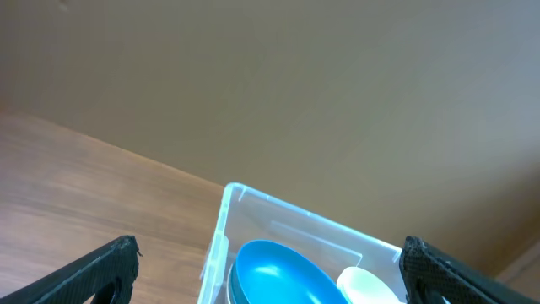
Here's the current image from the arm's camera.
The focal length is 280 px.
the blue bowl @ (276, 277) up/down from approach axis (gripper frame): down: 31.0 cm
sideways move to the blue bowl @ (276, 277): right: 0.9 cm
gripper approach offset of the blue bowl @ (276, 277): 24.3 cm
